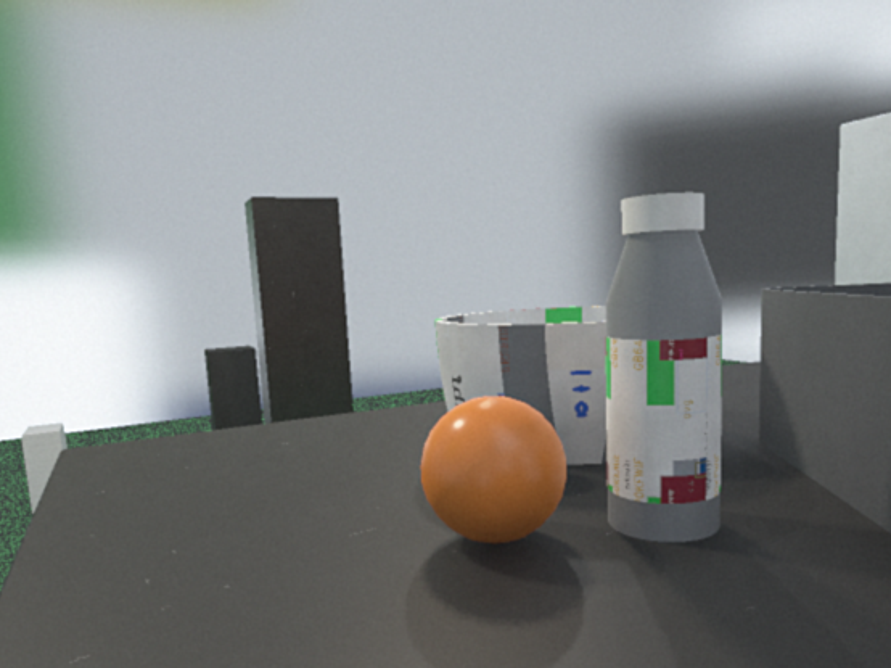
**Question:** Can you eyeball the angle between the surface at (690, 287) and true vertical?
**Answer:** 19°.

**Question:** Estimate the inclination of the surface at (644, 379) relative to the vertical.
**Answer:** 0°.

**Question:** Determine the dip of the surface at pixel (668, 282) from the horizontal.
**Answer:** 71°.

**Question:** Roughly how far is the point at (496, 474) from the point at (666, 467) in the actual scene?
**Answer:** 2.6in.

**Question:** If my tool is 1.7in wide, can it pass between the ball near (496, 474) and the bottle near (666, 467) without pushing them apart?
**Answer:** No.

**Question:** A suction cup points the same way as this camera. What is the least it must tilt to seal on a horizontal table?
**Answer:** 85°.

